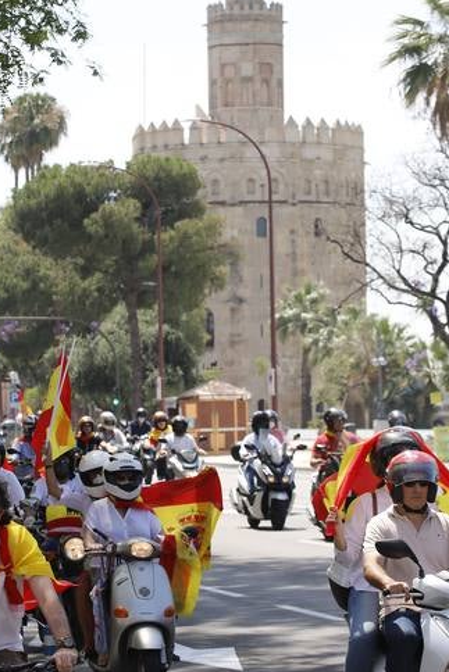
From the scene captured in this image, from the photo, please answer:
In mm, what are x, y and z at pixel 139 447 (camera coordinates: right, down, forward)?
(-1409, 1857, 36090)

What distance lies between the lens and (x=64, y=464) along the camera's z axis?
58.4 ft

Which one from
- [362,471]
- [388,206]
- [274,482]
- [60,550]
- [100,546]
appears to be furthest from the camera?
[388,206]

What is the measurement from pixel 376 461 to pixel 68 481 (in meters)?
7.17

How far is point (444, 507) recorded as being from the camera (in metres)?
13.0

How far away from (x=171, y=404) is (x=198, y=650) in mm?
54692

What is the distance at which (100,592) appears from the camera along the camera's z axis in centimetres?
1311

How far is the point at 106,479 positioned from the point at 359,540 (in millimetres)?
3138

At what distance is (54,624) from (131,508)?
17.4ft

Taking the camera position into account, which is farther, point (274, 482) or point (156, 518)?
point (274, 482)

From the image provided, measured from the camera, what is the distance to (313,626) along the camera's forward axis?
17.7 meters

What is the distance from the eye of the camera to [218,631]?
58.4 feet

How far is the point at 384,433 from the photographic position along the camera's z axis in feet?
35.4

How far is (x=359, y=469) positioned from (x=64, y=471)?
274 inches

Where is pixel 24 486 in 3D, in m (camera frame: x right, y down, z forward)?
(-2.36, 1.78, 25.64)

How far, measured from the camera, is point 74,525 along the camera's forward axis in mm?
16750

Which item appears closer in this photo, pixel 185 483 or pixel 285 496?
pixel 185 483

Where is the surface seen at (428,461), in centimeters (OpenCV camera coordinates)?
(89, 55, 950)

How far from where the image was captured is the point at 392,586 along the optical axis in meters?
9.05

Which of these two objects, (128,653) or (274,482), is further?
(274,482)

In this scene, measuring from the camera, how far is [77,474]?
1667cm

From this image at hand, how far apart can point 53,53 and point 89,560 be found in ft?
35.3

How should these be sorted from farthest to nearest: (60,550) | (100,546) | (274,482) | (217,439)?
(217,439) → (274,482) → (60,550) → (100,546)
